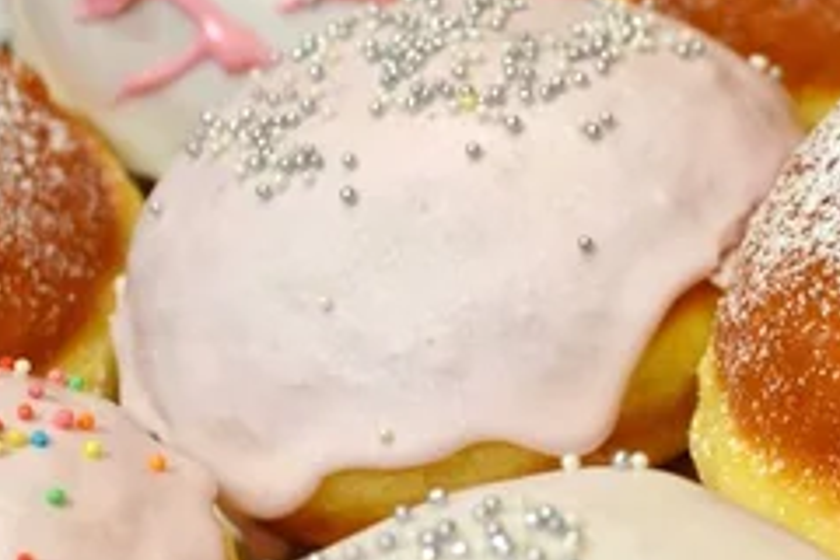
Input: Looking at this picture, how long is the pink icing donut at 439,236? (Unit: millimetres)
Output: about 84 millimetres
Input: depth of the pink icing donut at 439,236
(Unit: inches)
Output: about 14.1 inches
